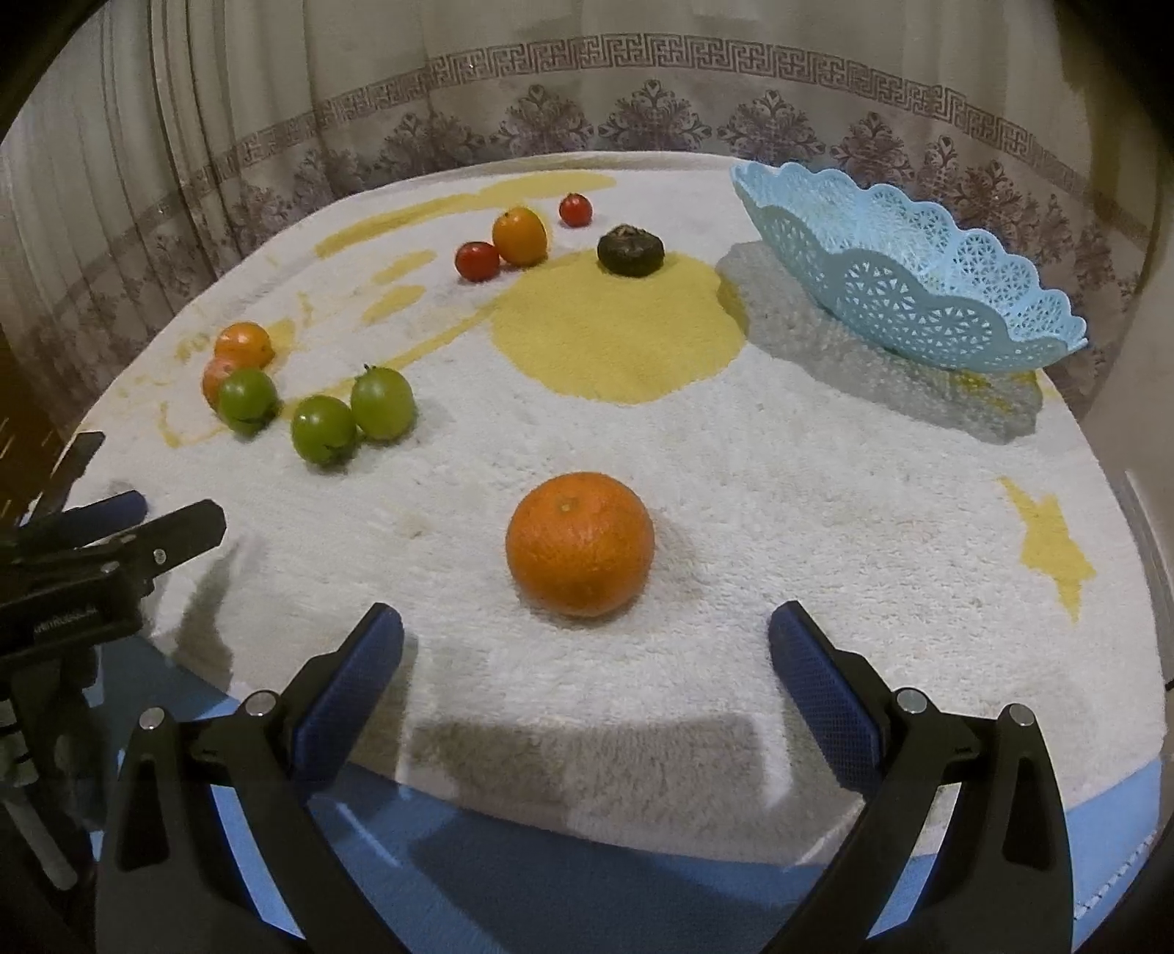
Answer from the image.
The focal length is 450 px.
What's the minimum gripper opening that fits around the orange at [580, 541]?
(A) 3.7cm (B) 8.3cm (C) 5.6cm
(A) 3.7cm
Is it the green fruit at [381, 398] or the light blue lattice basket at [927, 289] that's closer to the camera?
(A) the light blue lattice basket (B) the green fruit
(A) the light blue lattice basket
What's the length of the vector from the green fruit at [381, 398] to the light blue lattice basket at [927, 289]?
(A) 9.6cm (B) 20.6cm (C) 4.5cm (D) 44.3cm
(B) 20.6cm
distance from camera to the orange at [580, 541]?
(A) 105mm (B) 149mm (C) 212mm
(A) 105mm
